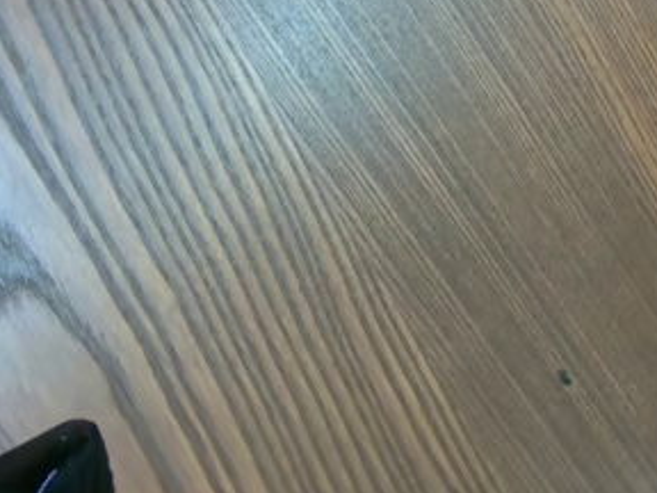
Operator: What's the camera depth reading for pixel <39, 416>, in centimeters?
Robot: It's 32 cm away.
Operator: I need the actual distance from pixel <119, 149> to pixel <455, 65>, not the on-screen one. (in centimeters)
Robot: My estimate is 14 cm.
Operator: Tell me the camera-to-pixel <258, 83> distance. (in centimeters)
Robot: It's 31 cm away.
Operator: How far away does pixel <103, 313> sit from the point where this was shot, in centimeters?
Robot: 32 cm or so.
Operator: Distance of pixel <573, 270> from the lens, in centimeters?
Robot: 31 cm or so.
